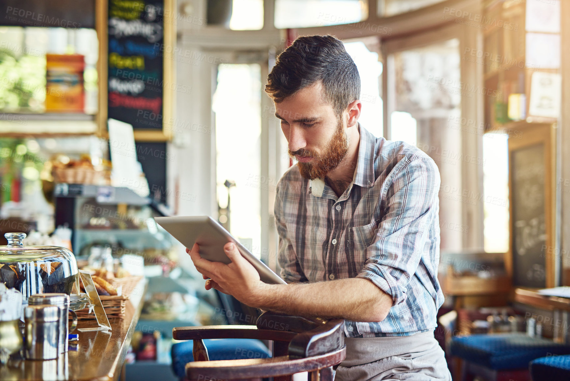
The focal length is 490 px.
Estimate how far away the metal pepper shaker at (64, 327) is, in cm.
94.3
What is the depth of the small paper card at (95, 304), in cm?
127.1
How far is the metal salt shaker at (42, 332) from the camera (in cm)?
91.1
